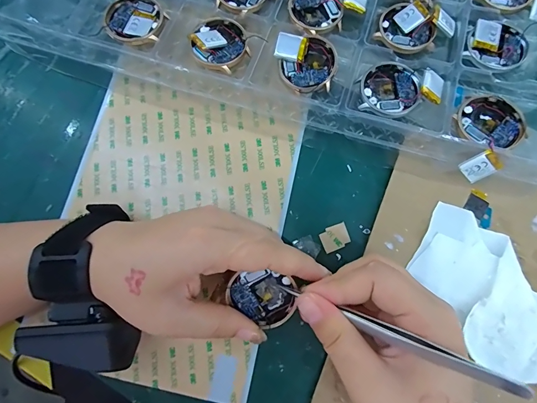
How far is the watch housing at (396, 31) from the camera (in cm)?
26.9
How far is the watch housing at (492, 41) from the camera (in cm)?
25.8
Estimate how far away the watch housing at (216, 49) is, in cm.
25.8
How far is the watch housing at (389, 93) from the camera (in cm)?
25.1
